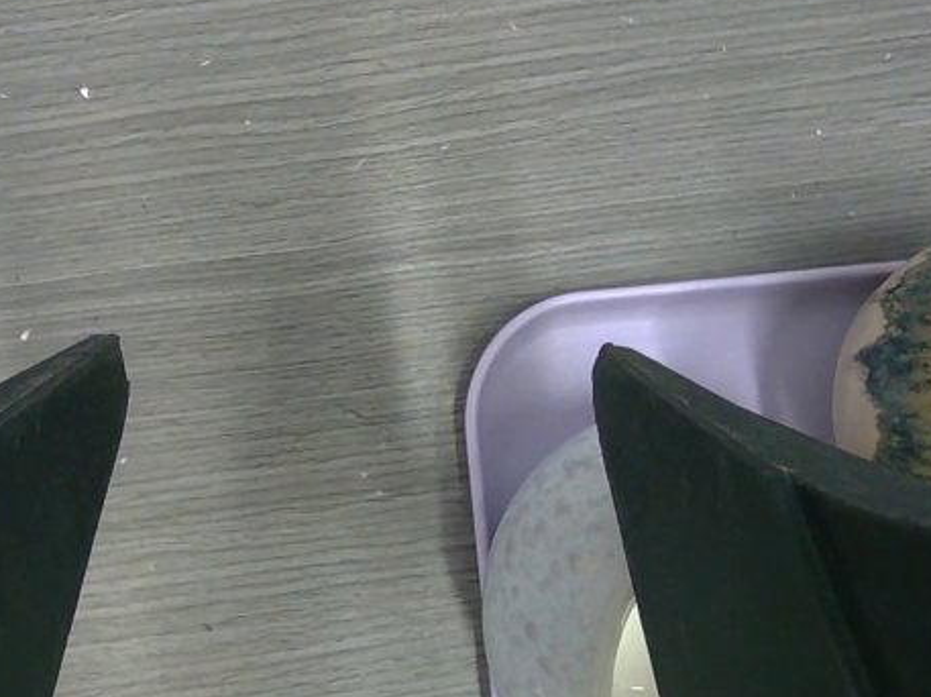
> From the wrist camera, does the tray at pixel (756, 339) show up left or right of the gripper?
Right
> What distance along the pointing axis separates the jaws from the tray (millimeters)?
46 mm
